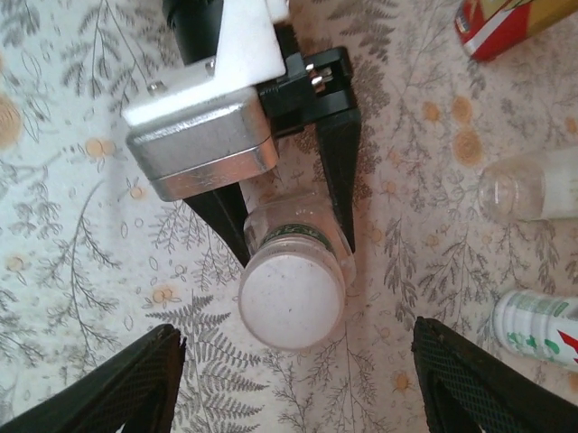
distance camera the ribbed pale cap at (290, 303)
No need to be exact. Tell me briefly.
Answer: In camera coordinates, the ribbed pale cap at (290, 303) has a depth of 0.12 metres.
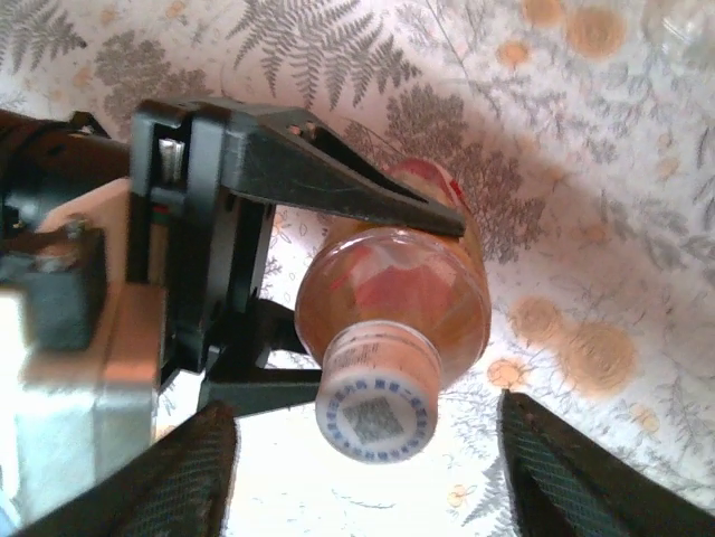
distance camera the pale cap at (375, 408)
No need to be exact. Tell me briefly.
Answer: In camera coordinates, the pale cap at (375, 408) has a depth of 0.10 metres.
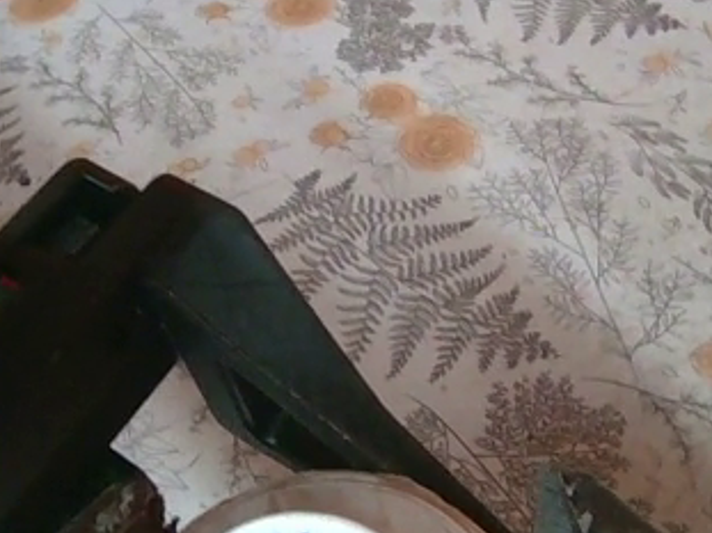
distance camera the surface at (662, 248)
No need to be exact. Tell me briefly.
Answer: In camera coordinates, the surface at (662, 248) has a depth of 0.40 metres.
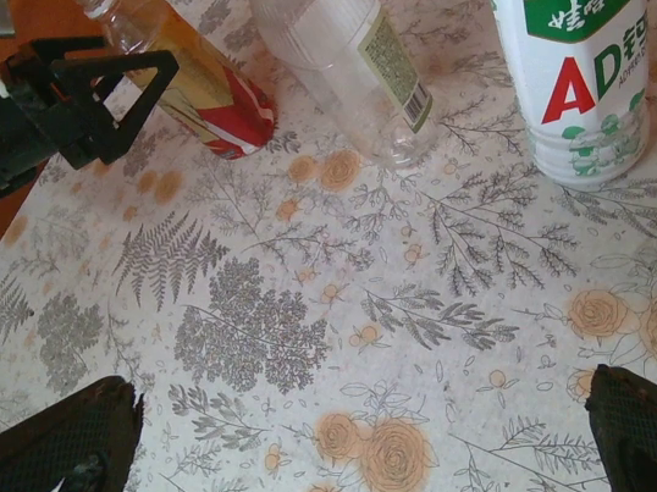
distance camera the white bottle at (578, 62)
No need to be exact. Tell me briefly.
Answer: In camera coordinates, the white bottle at (578, 62) has a depth of 0.19 metres.
